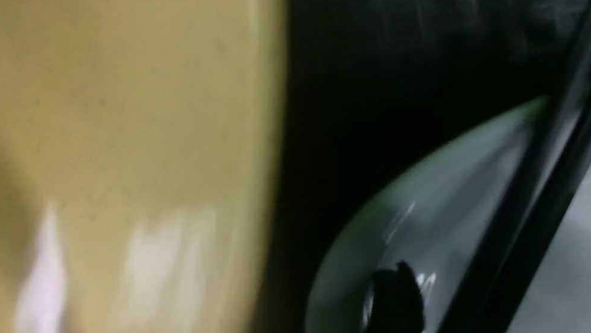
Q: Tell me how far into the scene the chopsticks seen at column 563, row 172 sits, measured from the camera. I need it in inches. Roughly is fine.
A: 5 inches
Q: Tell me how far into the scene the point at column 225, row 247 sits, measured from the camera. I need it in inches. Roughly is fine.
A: 6 inches
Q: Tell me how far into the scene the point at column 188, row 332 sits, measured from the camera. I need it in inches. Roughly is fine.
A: 6 inches
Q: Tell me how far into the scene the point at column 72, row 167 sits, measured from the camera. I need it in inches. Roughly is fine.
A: 6 inches
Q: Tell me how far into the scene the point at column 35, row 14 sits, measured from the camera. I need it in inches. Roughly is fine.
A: 5 inches
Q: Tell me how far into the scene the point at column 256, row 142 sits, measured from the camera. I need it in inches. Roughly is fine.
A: 6 inches
